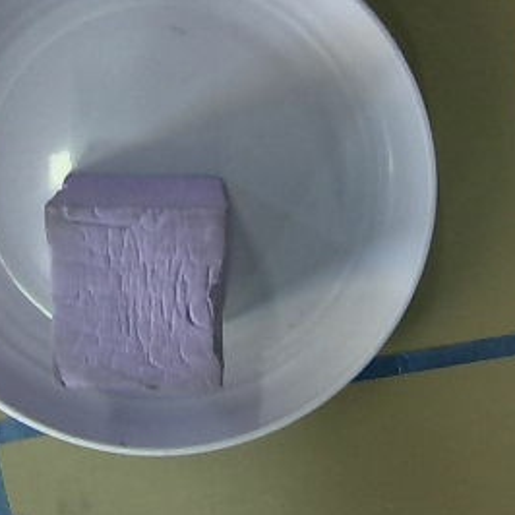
<question>Would the purple block seen at 138,242 make it through a 4 cm-wide passage? Reply YES or NO.</question>
<answer>NO</answer>
<question>Camera-to-purple block seen at 138,242 range? (in cm)</question>
<answer>roughly 30.9 cm</answer>
